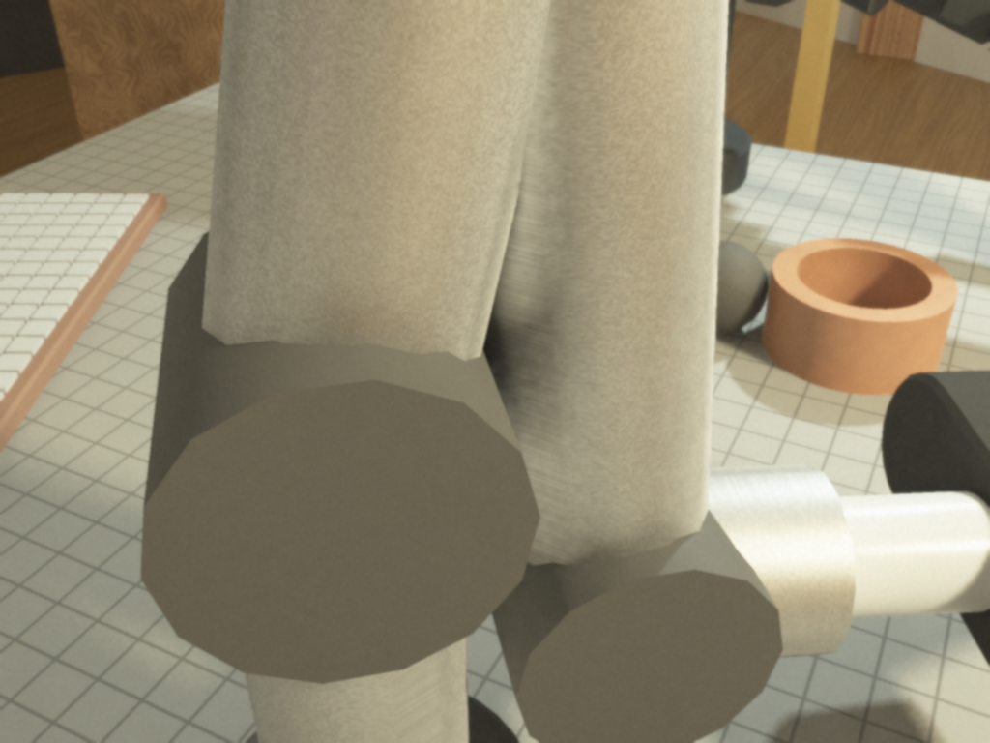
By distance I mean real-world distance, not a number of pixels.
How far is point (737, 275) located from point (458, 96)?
0.45 meters

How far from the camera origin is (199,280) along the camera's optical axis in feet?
0.79

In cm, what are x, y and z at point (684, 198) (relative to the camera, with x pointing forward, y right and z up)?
(21.8, 4.0, 3.7)

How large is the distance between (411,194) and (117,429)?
1.381ft

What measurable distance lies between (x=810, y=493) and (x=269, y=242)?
20.2 centimetres

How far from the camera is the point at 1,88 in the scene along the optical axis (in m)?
3.26

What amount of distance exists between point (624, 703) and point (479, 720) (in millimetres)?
71

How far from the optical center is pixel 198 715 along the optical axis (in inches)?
15.69

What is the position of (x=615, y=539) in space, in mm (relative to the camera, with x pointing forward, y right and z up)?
(278, 33, -46)

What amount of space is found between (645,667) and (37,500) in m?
0.34

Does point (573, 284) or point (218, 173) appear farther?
point (573, 284)

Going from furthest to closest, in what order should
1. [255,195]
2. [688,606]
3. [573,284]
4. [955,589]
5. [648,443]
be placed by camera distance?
[955,589] > [688,606] > [648,443] > [573,284] > [255,195]

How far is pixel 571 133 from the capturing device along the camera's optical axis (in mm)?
200

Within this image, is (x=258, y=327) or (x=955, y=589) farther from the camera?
(x=955, y=589)

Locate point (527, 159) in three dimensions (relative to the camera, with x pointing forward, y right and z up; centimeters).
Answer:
(20.6, 0.7, 4.3)

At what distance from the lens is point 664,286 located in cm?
22.8

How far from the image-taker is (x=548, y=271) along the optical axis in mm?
223

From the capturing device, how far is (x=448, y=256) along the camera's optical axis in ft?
0.65

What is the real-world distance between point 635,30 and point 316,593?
13.0cm

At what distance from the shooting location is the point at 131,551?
0.47m

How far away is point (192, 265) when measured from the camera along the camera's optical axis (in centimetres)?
25.4

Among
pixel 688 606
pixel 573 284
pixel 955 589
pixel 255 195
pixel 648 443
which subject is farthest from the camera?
pixel 955 589
